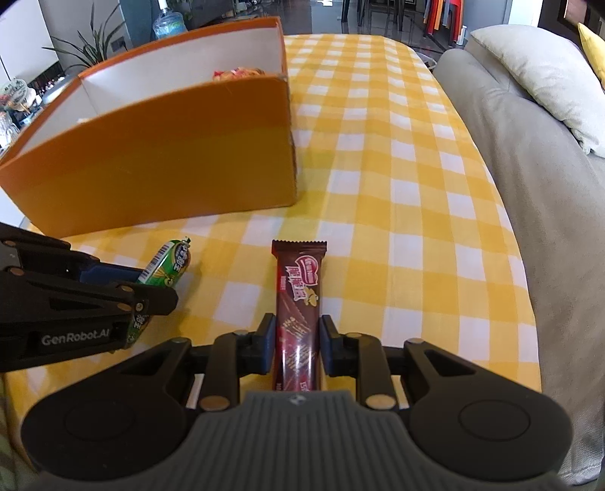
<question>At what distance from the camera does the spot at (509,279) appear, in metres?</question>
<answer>0.184</answer>
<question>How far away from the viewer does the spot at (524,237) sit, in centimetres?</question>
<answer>31.3</answer>
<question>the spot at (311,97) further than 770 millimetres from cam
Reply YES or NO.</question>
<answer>NO</answer>
